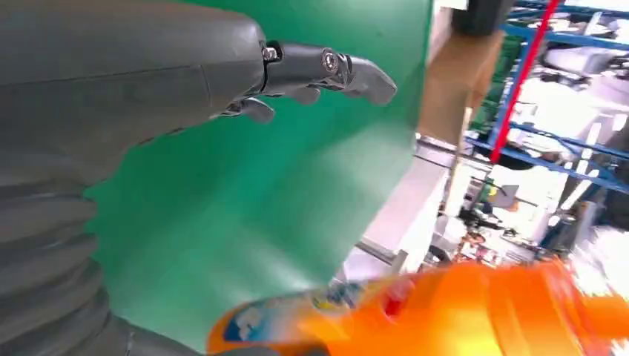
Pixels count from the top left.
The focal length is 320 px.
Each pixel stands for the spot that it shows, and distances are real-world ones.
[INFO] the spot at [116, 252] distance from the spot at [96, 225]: 3.5 cm
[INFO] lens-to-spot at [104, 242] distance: 25.4 cm
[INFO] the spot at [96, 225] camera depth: 24.3 cm
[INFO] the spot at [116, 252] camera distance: 26.6 cm
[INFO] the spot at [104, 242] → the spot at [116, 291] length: 5.8 cm
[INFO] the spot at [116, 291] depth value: 28.2 cm
